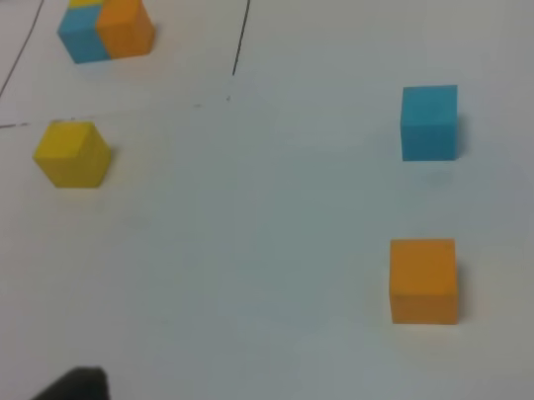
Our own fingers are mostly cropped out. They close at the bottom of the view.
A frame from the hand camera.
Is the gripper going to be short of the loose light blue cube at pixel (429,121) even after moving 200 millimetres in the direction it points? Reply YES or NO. YES
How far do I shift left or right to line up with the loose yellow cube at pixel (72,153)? Left by 186 millimetres
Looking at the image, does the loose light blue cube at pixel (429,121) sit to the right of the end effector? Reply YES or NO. YES
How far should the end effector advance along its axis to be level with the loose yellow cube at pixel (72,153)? Approximately 379 millimetres
